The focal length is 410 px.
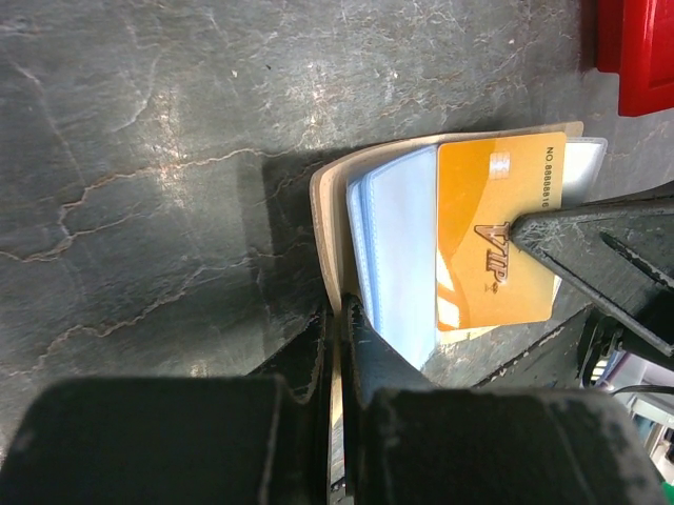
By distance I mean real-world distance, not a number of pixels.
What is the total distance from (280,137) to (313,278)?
0.050m

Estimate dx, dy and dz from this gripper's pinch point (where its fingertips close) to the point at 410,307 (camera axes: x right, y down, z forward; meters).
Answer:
(0.028, 0.001, 0.010)

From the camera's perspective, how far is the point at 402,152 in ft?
0.485

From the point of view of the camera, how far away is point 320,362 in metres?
0.090

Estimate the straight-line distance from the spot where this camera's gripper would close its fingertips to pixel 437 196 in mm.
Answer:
59

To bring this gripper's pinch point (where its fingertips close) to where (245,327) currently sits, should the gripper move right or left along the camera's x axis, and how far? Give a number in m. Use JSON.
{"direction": "left", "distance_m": 0.029}

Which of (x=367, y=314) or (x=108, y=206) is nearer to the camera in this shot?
(x=108, y=206)

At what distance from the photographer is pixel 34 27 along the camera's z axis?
7.8cm

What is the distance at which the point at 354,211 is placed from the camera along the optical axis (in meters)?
0.121

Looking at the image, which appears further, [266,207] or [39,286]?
[266,207]

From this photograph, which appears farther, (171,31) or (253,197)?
(253,197)

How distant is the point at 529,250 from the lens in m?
0.172

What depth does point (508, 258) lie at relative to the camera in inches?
6.94

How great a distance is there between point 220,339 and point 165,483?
0.335 ft

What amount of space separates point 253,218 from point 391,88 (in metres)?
0.064

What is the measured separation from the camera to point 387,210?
131 millimetres

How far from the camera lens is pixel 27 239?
8.8cm

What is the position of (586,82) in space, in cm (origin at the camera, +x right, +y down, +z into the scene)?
(13.6, -9.6, 22.8)

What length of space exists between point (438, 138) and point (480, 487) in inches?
5.80

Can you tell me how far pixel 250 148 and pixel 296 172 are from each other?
1.7cm

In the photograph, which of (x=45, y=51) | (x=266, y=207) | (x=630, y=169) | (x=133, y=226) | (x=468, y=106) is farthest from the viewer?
(x=630, y=169)

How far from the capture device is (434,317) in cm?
18.3

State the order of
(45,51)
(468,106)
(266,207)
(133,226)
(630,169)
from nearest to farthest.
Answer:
(45,51), (133,226), (266,207), (468,106), (630,169)

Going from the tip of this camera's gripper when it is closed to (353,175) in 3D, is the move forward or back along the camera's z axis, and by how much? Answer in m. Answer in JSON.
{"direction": "back", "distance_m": 0.023}

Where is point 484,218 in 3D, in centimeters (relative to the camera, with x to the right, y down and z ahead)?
(5.8, -1.5, 17.0)

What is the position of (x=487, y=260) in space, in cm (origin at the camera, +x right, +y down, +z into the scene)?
(6.1, 0.3, 17.6)

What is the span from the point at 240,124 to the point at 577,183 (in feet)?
0.469
